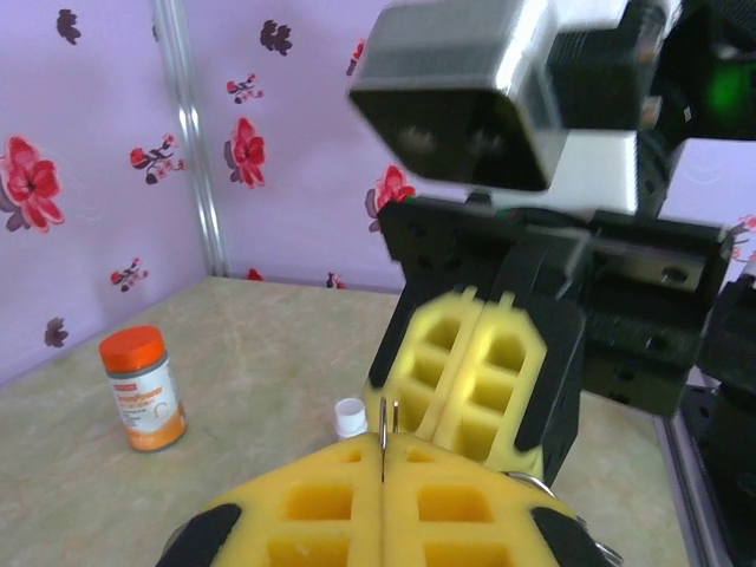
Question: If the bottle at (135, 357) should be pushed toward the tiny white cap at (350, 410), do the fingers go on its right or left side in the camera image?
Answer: Left.

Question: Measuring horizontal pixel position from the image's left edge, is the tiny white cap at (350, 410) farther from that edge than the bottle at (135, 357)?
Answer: Yes.

